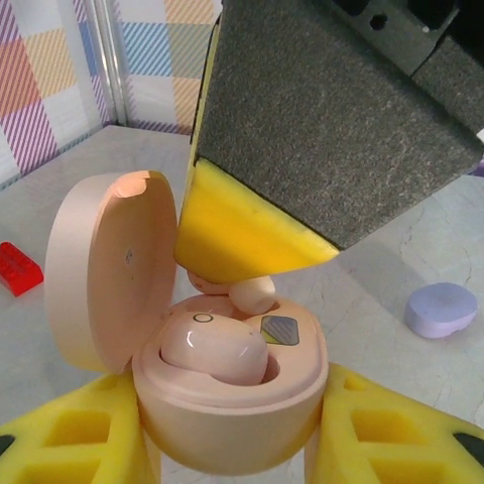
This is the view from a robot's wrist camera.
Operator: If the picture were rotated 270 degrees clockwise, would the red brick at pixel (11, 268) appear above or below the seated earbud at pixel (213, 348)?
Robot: Below.
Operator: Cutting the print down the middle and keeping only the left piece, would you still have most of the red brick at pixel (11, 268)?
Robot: Yes.
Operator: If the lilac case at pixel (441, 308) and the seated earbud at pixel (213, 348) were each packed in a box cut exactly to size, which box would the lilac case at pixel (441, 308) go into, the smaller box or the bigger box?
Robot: The bigger box.
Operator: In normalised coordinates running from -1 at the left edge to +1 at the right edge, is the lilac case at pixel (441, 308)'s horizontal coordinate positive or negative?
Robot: Positive.
